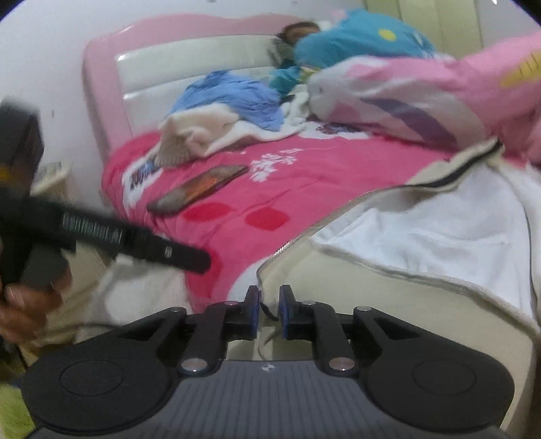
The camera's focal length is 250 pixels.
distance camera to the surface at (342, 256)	6.4 in
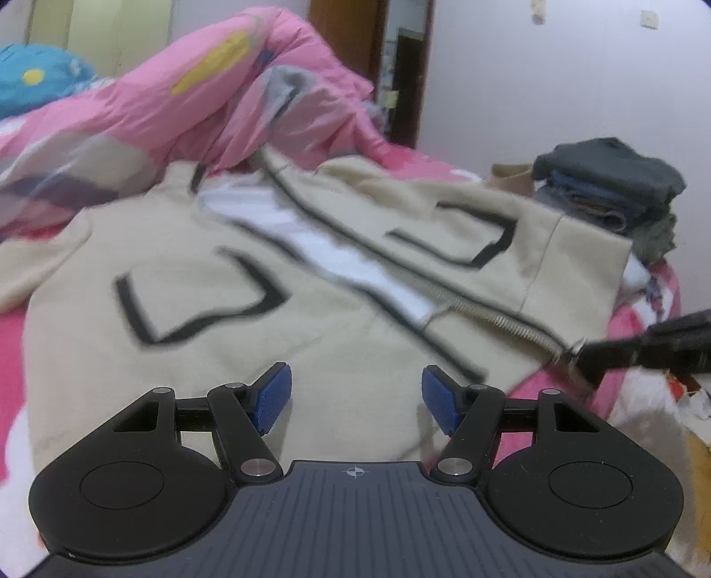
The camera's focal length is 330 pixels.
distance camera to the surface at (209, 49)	16.5 in
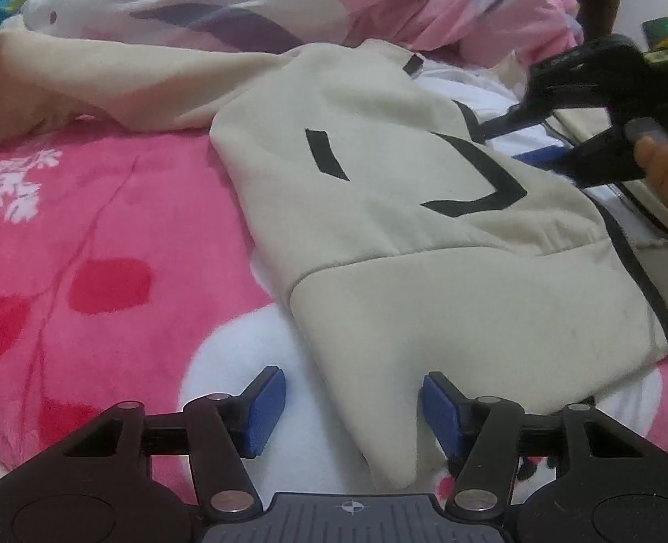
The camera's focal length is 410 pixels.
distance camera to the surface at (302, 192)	8.0 in
